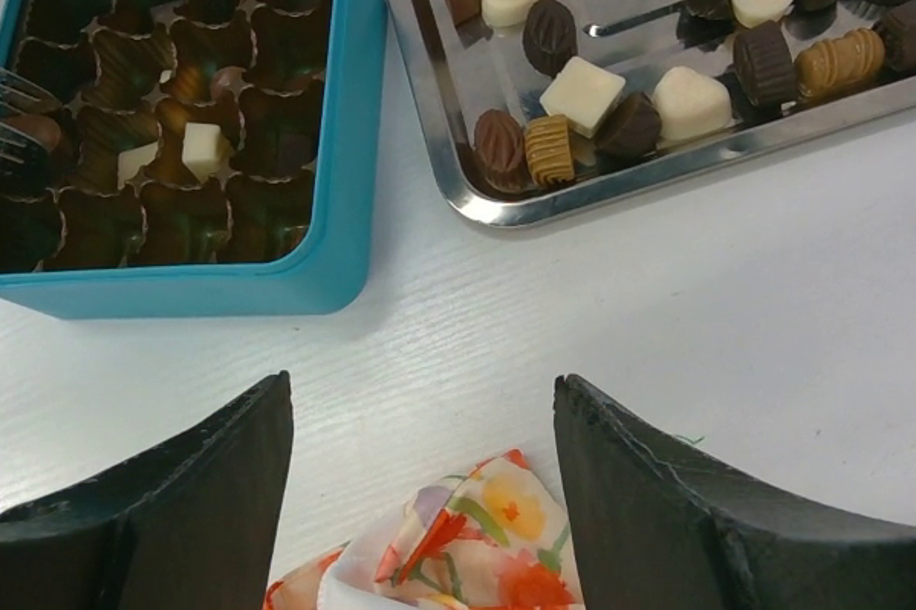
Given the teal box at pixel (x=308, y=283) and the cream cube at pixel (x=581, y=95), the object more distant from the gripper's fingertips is the cream cube.
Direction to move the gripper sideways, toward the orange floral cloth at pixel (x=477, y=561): right.
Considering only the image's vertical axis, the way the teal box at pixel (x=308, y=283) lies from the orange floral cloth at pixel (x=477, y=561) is up.
